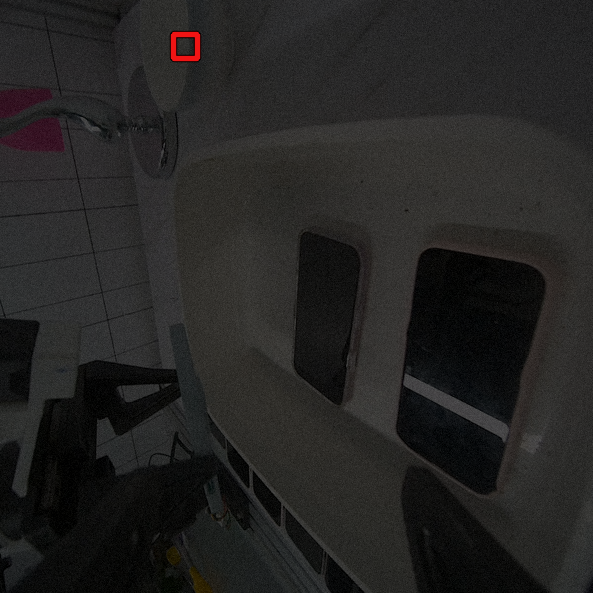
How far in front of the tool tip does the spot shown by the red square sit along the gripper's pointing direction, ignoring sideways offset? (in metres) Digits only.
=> 0.289
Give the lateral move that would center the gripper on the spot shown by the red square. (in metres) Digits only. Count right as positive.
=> -0.087
